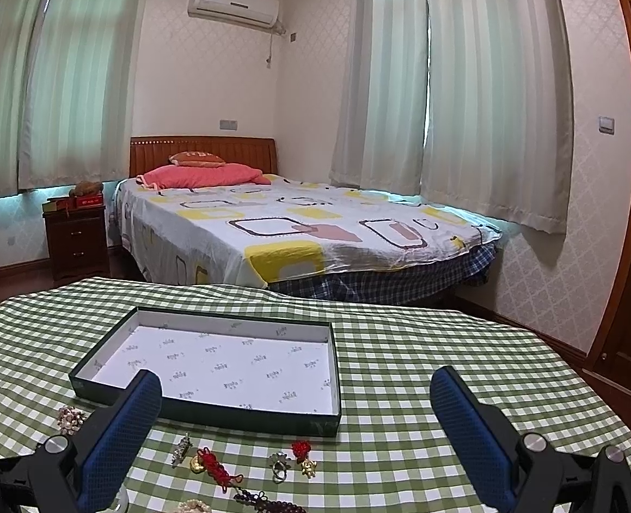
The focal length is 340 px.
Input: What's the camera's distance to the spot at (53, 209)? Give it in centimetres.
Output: 168 cm
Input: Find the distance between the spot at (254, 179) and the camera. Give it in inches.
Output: 97 in
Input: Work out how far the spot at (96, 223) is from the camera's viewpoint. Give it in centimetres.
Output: 191 cm
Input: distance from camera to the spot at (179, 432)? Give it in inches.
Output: 12 in
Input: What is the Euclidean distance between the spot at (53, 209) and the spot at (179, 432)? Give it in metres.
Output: 2.15 m
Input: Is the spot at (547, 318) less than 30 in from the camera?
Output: no
